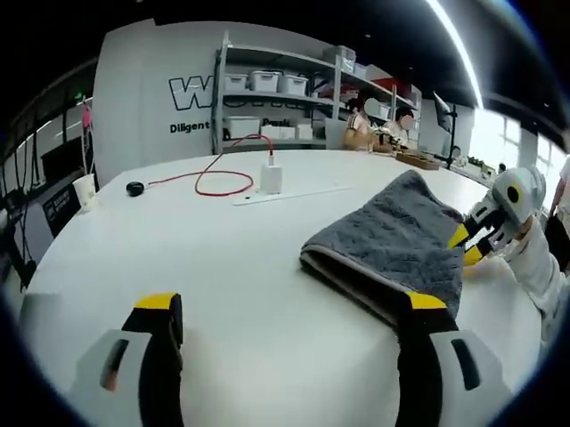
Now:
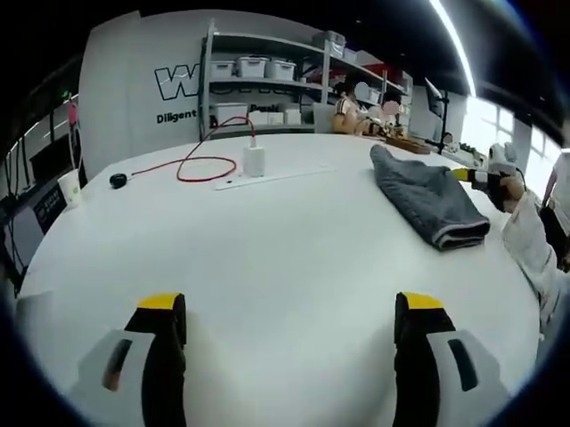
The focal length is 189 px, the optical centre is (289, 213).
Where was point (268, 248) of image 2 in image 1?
[289, 264]
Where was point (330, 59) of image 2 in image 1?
[341, 74]
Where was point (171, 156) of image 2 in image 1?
[189, 167]
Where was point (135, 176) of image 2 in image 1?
[152, 186]
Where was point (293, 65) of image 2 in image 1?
[305, 80]
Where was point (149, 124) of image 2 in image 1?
[162, 134]
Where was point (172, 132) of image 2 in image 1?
[185, 142]
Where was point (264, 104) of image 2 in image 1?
[276, 118]
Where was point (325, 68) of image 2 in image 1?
[336, 84]
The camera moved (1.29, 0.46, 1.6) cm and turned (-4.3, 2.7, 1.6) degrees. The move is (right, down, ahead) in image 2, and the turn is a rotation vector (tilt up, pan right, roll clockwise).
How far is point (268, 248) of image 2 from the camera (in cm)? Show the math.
In image 1: (289, 264)
Lens distortion: small
Corrected for the turn = (289, 264) rotated by (4.3, -2.7, -1.6) degrees = (281, 249)
Parallax in x = 281 - 268 = 13 px
Pixels from centre = 281 - 289 = -8 px
Depth = (focal length * move right - pixels from centre * move ahead) / parallax = (189 * 1.29 - (-8) * 1.6) / 13 = (243.81 - (-12.8)) / 13 = 256.61 / 13 = 19.7 cm
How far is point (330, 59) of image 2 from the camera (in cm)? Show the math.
In image 1: (341, 74)
Lens distortion: too large to triangulate
Depth by eye ≈ 197.1 cm
